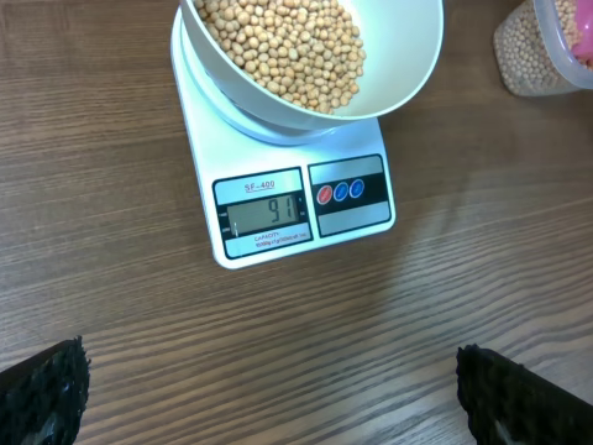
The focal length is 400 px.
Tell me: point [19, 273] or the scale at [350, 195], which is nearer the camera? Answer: Point [19, 273].
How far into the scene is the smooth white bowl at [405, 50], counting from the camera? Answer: Around 27.3 centimeters.
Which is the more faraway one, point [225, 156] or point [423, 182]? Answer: Point [423, 182].
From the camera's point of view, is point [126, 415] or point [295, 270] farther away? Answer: Point [295, 270].
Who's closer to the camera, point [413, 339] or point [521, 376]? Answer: Point [521, 376].
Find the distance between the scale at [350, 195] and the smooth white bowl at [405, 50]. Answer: Around 10.9 centimeters.
